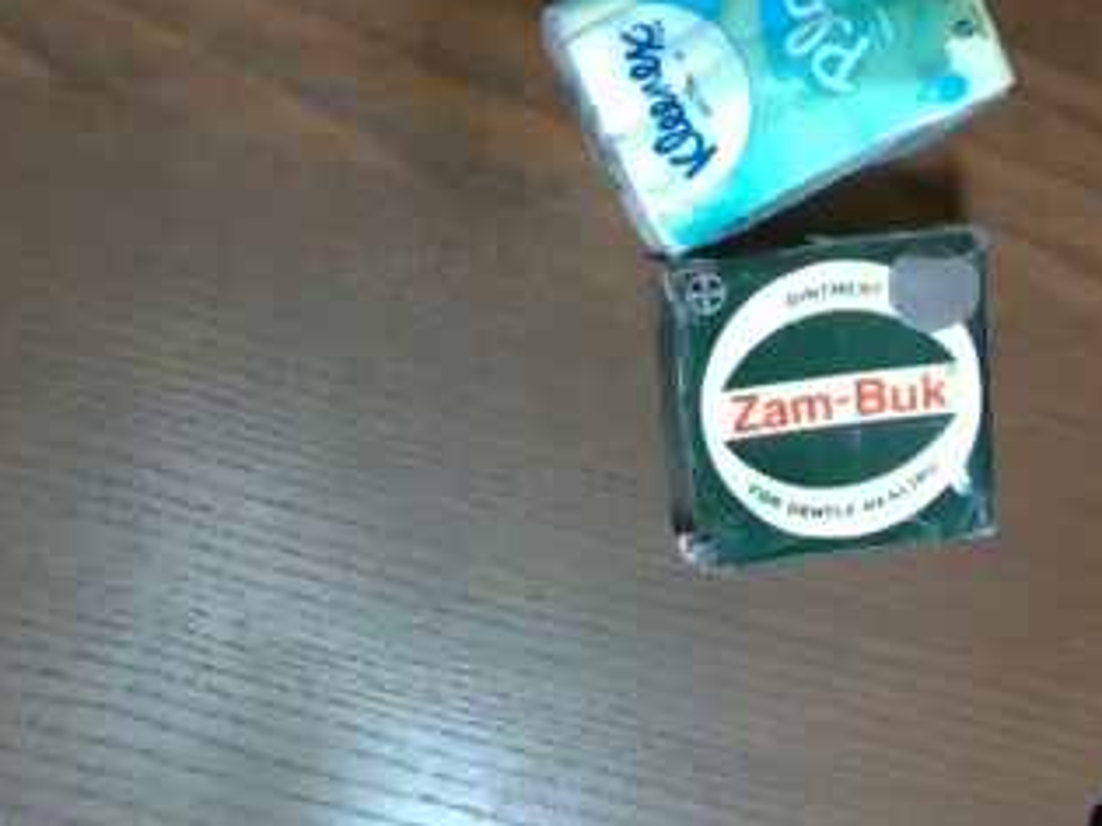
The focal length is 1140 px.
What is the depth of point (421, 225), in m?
0.238
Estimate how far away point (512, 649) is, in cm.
25.7
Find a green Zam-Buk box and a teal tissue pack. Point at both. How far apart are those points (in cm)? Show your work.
Green Zam-Buk box: at (823, 344), depth ≈ 22.2 cm
Teal tissue pack: at (778, 47), depth ≈ 20.2 cm
Difference in the image plane ≈ 5.3 cm
Depth difference = 22.2 - 20.2 = 2.0 cm
Straight-line distance = √(difference in the image plane² + depth difference²) = √(5.3² + 2.0²) = 5.7 cm
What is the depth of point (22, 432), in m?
0.243
